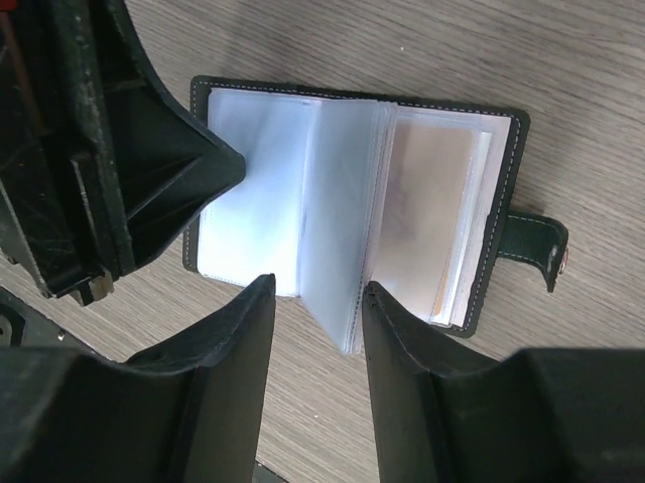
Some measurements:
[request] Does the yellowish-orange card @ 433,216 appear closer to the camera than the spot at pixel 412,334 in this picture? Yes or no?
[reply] No
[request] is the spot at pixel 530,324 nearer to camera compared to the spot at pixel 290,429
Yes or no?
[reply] Yes
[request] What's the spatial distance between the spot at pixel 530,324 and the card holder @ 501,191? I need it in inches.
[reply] 2.5 inches
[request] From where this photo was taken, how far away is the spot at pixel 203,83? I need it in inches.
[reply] 7.7 inches
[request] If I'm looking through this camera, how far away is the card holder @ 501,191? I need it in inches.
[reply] 6.4 inches
